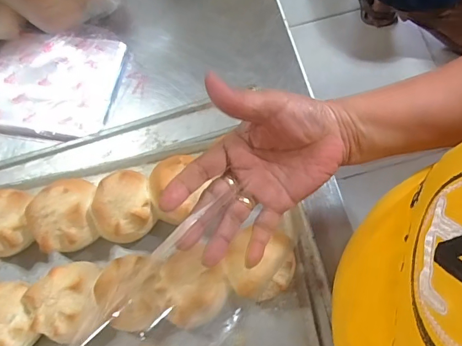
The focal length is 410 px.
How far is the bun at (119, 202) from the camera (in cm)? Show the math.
Edges: (123, 170), (123, 244)
True size ≈ 8.4 cm
Size in pixels = 244 − 170 = 74 px
Depth = focal length × true size / size in pixels = 410 × 8.4 / 74 = 46.5 cm
